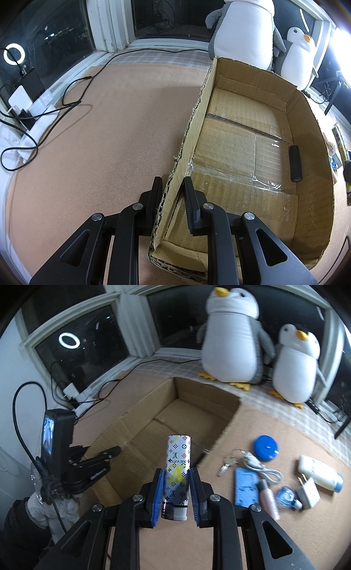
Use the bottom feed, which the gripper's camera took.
The depth of the white patterned lighter seen at [177, 478] is 11.2 cm.
The distance from the pink tube seen at [271, 501] to the white patterned lighter seen at [177, 478] is 15.4 cm.
Of the blue holder seen at [246, 488] and the pink tube seen at [271, 501], nearest the camera position is the pink tube.
